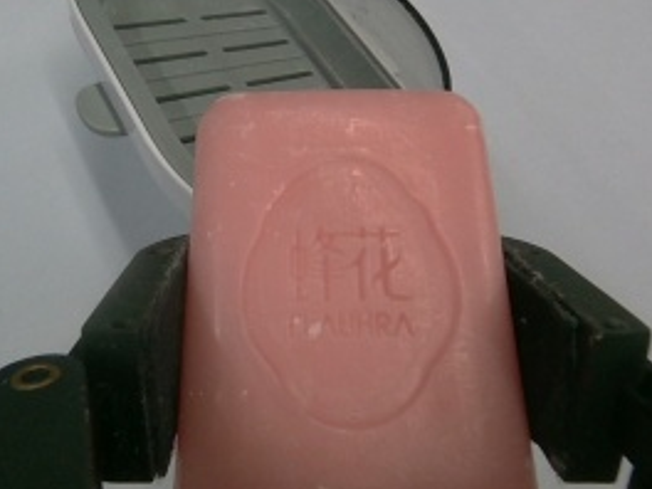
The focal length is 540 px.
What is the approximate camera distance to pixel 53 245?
0.575 ft

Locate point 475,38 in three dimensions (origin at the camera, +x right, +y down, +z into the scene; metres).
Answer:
(0.065, -0.091, 0.240)

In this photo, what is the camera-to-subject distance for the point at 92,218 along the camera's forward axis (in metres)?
0.18

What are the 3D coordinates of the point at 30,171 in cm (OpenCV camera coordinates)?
(-10.7, -2.6, 18.8)

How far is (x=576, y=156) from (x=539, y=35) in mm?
67

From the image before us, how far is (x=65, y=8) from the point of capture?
0.23 meters

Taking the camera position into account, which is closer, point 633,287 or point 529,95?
point 633,287

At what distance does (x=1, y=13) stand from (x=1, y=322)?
5.71 inches

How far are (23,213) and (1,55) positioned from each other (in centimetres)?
8.0

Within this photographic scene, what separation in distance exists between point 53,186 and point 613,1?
0.26m

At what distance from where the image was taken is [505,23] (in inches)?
9.70

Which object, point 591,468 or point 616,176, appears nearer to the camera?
point 591,468

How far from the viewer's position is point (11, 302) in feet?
0.54

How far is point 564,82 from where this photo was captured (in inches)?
9.10

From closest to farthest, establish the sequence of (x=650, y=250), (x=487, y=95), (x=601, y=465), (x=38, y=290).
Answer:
(x=601, y=465), (x=38, y=290), (x=650, y=250), (x=487, y=95)

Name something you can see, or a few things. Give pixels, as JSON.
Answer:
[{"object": "soap dish", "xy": [146, 127]}, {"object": "soap bar", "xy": [354, 324]}]

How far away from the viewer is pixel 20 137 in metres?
0.20

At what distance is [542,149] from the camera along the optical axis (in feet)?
0.70
